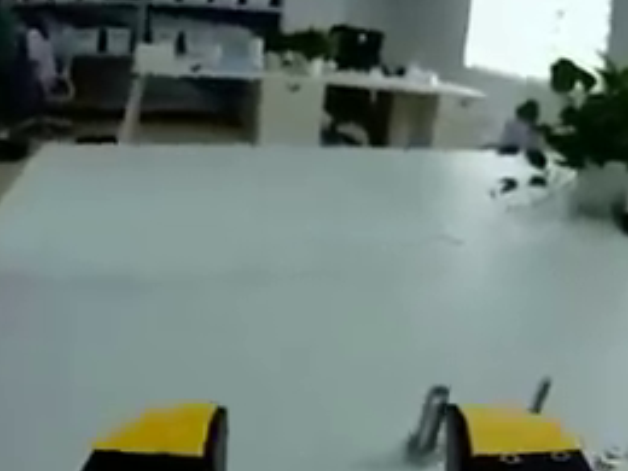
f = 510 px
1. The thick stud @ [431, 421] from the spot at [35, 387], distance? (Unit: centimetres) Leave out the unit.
33.9
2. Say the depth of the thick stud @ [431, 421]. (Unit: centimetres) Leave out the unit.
36.7
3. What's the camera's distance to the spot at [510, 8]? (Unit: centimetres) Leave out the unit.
368.5
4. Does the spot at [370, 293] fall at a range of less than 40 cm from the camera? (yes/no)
no
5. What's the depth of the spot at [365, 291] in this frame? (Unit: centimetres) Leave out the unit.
63.8
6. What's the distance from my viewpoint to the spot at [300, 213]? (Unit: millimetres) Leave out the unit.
865
